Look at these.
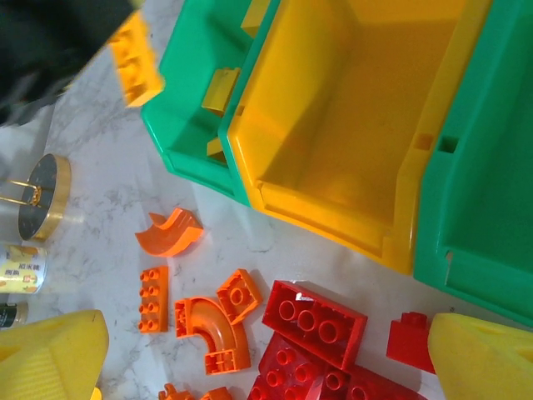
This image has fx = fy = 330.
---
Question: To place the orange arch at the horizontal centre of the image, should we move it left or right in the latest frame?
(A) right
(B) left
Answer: (A)

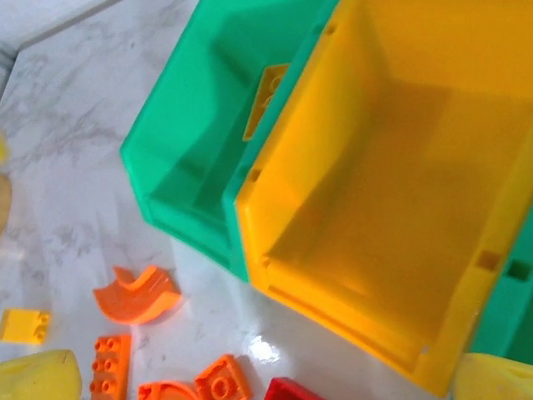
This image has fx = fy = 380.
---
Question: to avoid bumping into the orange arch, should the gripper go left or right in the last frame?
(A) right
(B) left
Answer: (A)

